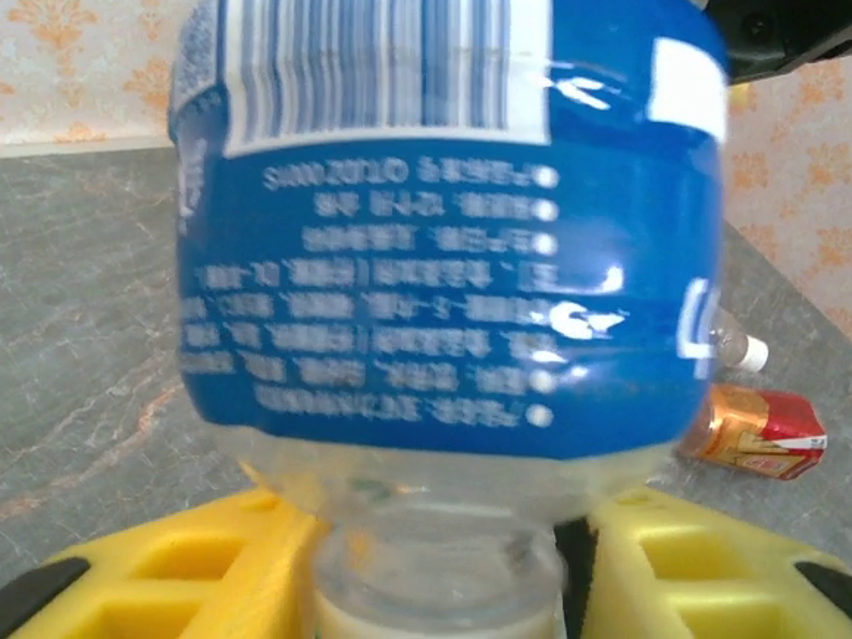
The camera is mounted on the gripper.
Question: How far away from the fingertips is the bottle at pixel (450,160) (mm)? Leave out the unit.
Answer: 63

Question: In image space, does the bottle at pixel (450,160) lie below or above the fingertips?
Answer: above

